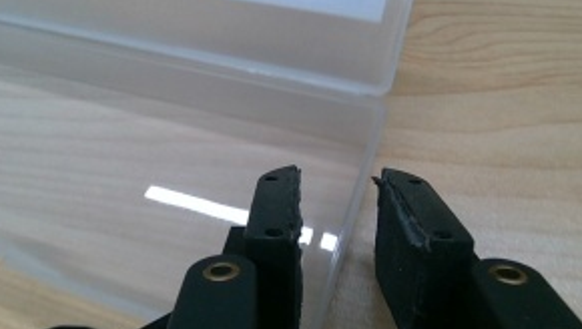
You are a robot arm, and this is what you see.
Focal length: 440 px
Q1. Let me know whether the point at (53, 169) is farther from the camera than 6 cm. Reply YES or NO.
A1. YES

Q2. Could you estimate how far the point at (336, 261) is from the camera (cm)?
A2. 9.9 cm

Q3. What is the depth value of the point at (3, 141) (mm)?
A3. 147 mm

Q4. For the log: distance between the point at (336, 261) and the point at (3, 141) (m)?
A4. 0.120 m

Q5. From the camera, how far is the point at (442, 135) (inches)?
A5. 5.2 in

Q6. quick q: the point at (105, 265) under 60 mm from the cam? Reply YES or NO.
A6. NO

